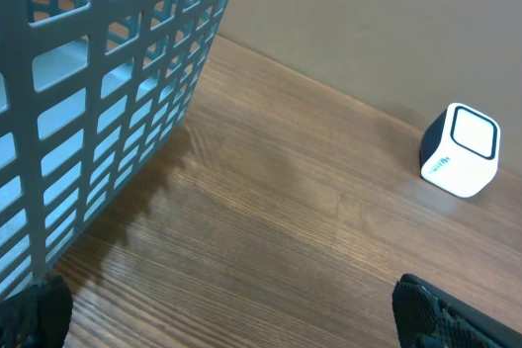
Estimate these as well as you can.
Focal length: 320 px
wrist camera vertical offset from the tool axis to the basket seen at 19,78
[mm] Leave out the unit. Positive means up.
57
how far is the basket seen at 19,78 off the gripper centerline, left or right? [mm] Leave out the unit. Count right as positive.
-63
How far should I advance the hand so its fingertips are level with the basket seen at 19,78? [mm] Leave out the unit.
26
